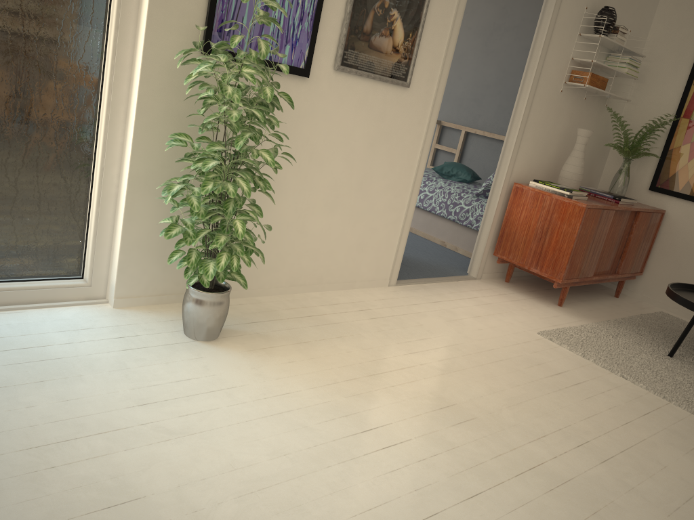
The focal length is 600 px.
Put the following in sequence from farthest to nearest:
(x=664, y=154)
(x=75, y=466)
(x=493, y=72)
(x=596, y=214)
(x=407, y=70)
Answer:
(x=493, y=72) > (x=664, y=154) > (x=596, y=214) > (x=407, y=70) > (x=75, y=466)

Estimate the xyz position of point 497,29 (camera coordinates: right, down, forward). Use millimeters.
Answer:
(1422, -2144, 5692)

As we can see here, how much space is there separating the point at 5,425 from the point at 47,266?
0.91m

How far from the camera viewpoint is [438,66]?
333 centimetres

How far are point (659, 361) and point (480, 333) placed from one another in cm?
106

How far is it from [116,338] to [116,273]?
1.10ft

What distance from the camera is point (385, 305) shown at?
336cm

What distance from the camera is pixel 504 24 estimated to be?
5.63m

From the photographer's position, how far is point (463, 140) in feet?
19.5

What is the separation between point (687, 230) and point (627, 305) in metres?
0.72

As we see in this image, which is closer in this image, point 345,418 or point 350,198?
point 345,418

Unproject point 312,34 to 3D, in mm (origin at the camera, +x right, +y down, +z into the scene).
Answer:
(-158, -1000, 2722)

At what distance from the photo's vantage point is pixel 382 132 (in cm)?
323

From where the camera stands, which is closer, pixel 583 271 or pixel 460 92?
pixel 583 271

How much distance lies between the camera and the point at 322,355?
8.42ft

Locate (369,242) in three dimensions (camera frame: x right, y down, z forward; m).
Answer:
(0.13, -0.08, 3.46)

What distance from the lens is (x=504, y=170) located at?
4.09m

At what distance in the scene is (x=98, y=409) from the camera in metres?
1.86

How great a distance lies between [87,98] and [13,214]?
529 millimetres

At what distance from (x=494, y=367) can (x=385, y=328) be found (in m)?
0.56

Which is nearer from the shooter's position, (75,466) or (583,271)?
(75,466)

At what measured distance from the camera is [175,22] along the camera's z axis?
2336mm

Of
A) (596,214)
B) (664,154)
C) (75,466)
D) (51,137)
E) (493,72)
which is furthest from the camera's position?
(493,72)
